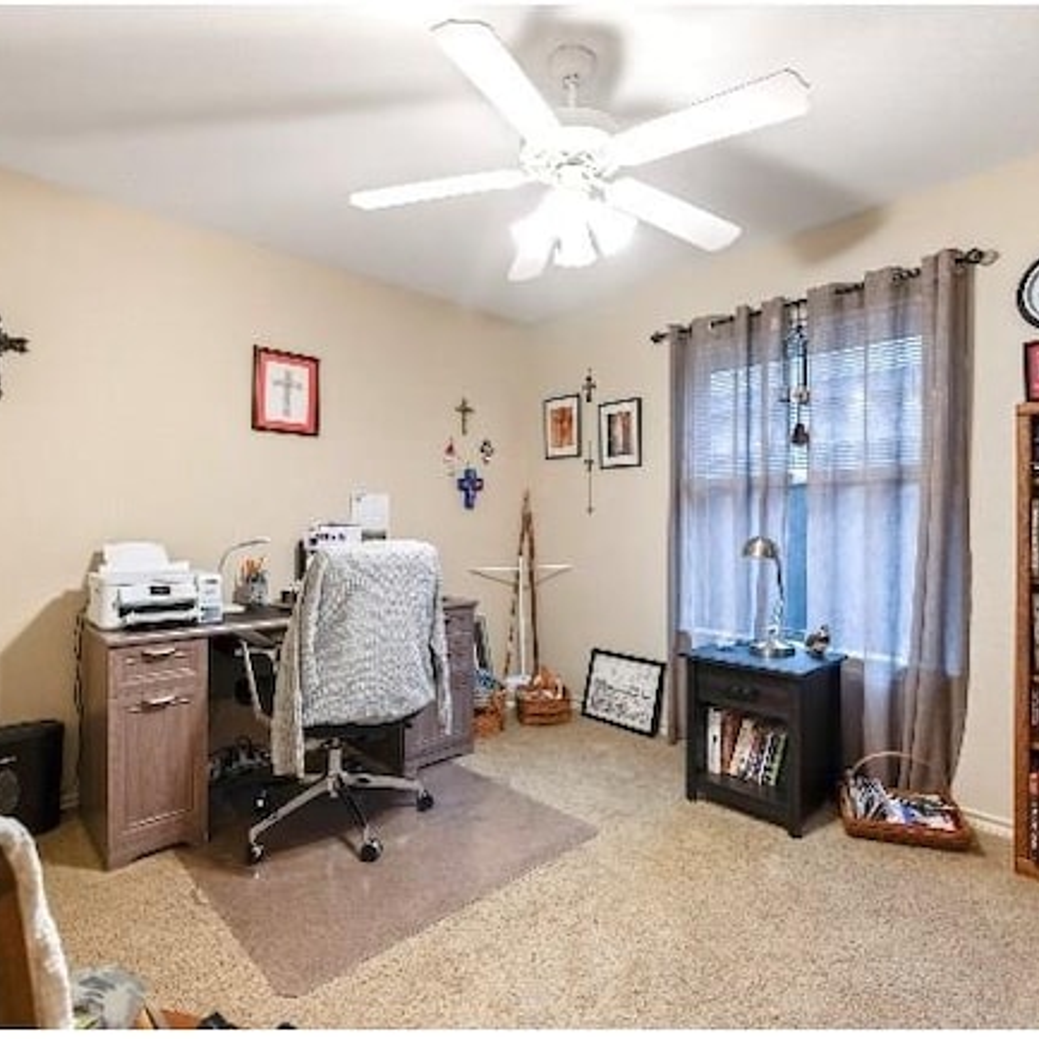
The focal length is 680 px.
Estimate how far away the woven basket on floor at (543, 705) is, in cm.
367.0
